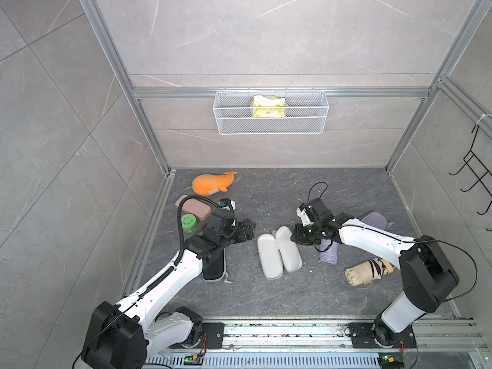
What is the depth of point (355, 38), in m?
0.80
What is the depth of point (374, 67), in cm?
87.7
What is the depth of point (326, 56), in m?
0.84
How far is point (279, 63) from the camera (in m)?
0.86
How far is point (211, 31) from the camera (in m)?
0.78
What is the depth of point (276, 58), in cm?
84.4
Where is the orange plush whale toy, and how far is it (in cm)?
(204, 185), 109.1 cm
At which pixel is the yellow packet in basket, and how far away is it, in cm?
(264, 105), 88.8 cm
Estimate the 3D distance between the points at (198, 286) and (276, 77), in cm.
83.7
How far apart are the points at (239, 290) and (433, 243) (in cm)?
62.7
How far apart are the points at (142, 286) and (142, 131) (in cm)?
79.8
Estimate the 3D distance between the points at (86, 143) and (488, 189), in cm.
125.2
